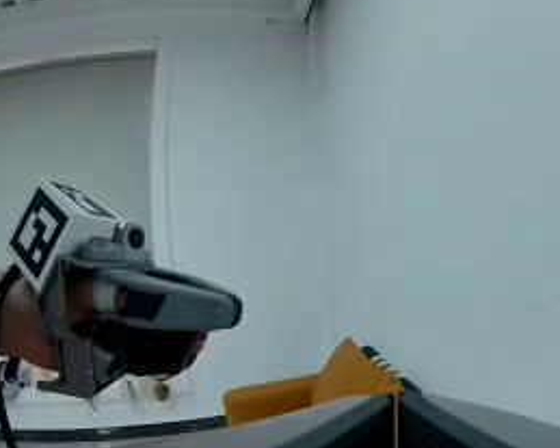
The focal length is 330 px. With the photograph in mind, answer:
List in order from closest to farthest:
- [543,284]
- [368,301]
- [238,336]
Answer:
[543,284], [368,301], [238,336]

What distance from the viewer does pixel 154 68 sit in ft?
7.580

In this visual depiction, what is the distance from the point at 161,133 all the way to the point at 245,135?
544 mm

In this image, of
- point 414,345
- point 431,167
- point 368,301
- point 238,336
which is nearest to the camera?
point 431,167

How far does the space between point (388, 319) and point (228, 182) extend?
140.2 cm

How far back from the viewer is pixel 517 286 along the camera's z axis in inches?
19.11

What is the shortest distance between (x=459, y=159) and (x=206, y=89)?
1942 millimetres

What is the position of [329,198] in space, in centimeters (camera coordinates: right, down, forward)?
(27.7, -15.0, 187.3)

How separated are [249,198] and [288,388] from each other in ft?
3.888

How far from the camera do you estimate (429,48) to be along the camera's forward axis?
0.771 metres

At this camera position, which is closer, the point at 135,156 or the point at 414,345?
the point at 414,345

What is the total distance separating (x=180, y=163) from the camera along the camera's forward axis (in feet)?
7.124

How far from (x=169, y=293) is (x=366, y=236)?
3.773 feet

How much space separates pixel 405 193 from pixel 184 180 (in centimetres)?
157.1

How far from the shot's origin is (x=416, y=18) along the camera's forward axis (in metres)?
0.833

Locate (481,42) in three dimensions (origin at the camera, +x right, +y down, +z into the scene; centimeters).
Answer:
(40.1, -40.9, 56.2)

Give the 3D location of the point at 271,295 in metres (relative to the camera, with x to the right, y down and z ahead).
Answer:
(-0.065, 0.451, 2.126)

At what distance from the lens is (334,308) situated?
6.263 feet

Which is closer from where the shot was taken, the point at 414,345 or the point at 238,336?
the point at 414,345

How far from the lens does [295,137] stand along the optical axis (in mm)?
2206

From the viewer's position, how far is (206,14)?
2226mm

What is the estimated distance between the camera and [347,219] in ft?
5.150

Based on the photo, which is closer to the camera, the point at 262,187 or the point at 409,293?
the point at 409,293
